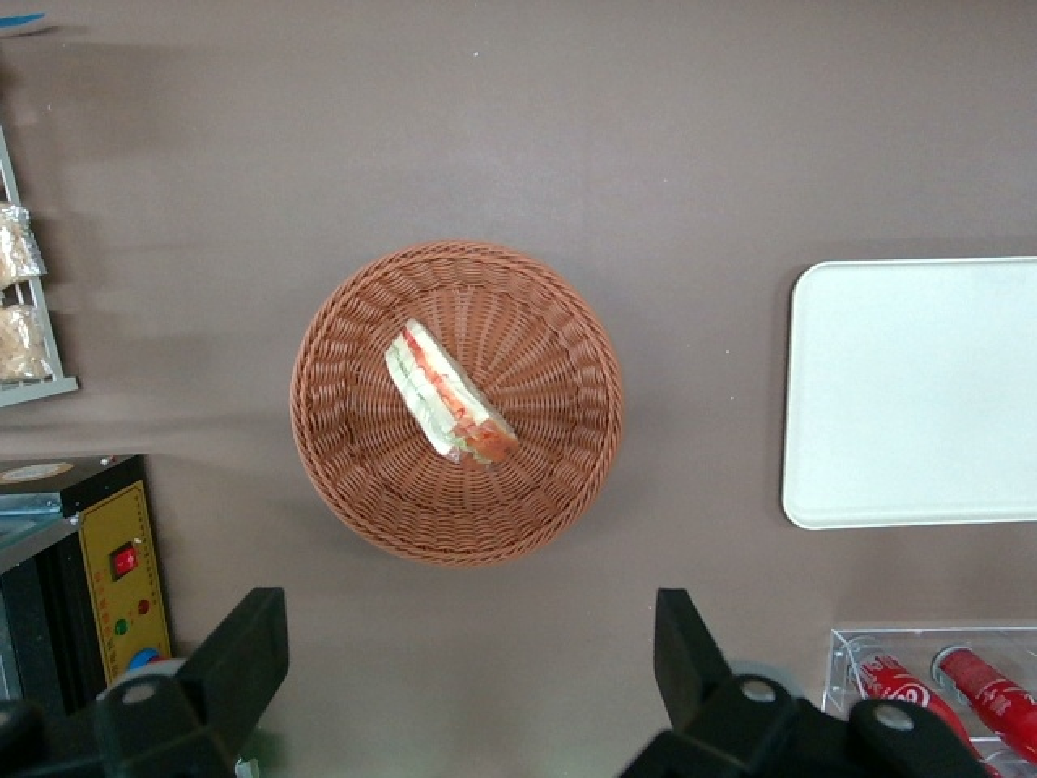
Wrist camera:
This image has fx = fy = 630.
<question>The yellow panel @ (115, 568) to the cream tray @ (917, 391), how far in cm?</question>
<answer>76.5</answer>
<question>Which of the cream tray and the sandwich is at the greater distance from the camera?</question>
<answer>cream tray</answer>
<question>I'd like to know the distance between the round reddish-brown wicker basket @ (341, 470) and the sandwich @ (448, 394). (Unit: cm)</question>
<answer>15.0</answer>
